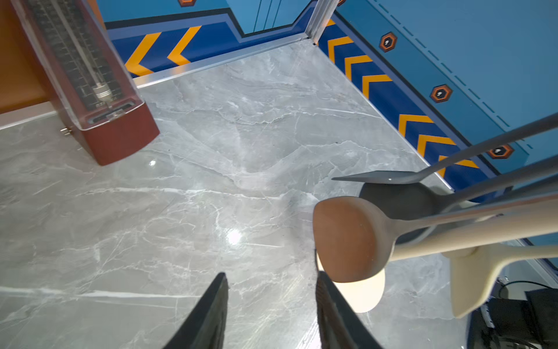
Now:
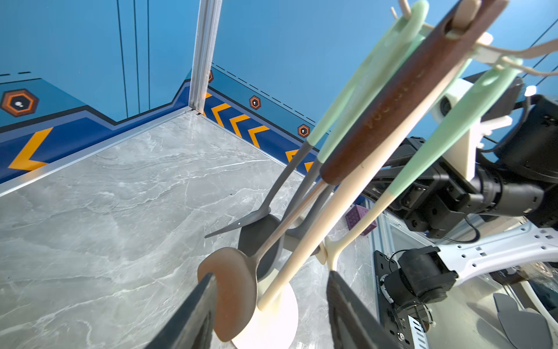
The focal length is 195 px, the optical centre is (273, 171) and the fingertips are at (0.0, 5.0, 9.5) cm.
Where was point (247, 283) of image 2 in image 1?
[382, 241]
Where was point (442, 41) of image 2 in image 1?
out of view
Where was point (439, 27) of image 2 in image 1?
out of view
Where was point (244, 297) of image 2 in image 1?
[378, 252]
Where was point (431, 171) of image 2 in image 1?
out of view
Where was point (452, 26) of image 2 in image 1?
out of view
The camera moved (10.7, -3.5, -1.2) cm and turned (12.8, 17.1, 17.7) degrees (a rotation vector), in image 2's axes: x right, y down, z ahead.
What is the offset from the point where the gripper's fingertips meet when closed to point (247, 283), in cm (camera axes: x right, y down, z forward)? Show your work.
Same point in image 1: (382, 241)
Lens distortion: small
Corrected for the turn = (382, 241) rotated by (-12.8, -17.1, -17.7) degrees = (342, 254)
Parallax in x = 342 - 247 = 95 px
Pixels from centre = 342 - 273 = 69 px
Depth = (focal length · move right - pixels from centre · move ahead) / parallax = (195 · 10.7 - 69 · (-1.2)) / 95 = (2086.5 - (-82.8)) / 95 = 2169.3 / 95 = 22.8 cm
Right of the camera ≈ -3.0 cm
Down from the camera ≈ 12.3 cm
From the fingertips = (right, down, depth) - fingertips = (-3.0, 12.3, 22.8) - (0.0, 5.0, 9.5) = (-3.0, 7.3, 13.3) cm
Between the fingers? no
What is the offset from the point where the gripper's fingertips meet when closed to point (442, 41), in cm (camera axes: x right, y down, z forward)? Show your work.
Same point in image 1: out of view, so can't triangulate
Depth ≈ 9.5 cm
Right of the camera ≈ 8.3 cm
Down from the camera ≈ -5.9 cm
From the fingertips = (right, down, depth) - fingertips = (8.3, -5.9, 9.5) - (0.0, 5.0, 9.5) = (8.3, -10.9, 0.0) cm
Between the fingers? no
